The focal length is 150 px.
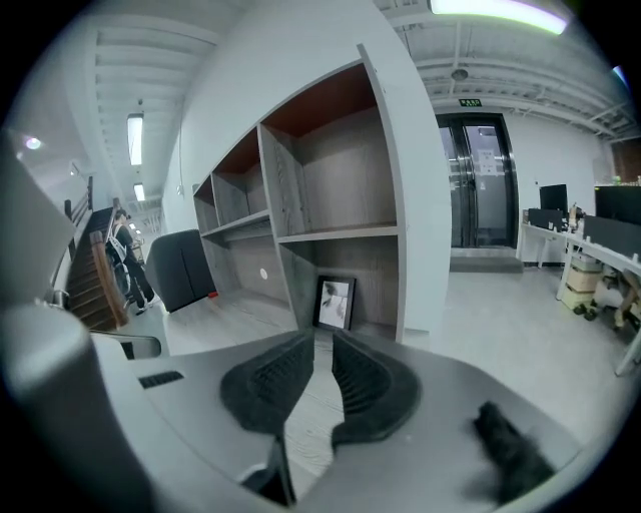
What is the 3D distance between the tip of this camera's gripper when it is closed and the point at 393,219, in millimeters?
284

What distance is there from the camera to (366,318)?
1.360 feet

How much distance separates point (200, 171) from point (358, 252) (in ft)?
3.66

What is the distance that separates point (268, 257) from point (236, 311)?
0.880 feet

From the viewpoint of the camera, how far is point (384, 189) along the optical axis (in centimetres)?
29.6

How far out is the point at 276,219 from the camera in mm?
319

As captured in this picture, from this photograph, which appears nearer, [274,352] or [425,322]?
[274,352]

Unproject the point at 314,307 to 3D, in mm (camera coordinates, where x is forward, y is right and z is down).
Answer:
(437, -28, 151)

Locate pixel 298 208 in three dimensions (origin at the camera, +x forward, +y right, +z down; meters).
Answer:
(0.378, -0.065, -0.123)

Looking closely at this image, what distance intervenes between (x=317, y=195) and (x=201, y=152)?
0.96 meters

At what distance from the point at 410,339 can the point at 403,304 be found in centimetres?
18.5

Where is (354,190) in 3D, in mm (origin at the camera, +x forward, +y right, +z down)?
(332, 69, -153)

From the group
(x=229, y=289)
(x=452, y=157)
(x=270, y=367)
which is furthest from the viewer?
(x=452, y=157)

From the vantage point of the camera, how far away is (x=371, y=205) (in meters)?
0.32

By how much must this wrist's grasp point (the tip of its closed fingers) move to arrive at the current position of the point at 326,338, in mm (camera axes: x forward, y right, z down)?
(268, 12, 165)

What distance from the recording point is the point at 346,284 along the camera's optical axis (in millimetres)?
400

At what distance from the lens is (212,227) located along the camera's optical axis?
68.8cm

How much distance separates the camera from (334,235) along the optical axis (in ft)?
0.81

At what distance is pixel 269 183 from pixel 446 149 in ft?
10.59

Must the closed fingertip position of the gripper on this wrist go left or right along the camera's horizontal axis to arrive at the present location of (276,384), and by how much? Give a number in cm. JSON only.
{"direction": "left", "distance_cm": 1.8}

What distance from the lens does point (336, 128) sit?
0.992ft

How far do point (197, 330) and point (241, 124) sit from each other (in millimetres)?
808

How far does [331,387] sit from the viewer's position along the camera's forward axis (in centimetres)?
23.6

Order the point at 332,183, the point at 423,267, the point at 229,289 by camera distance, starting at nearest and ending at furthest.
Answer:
the point at 423,267 < the point at 332,183 < the point at 229,289

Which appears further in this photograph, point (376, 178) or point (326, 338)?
point (326, 338)

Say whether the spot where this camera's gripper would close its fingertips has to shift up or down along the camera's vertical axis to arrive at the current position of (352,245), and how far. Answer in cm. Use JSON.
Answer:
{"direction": "up", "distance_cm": 7.9}

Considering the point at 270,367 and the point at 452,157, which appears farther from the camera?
the point at 452,157
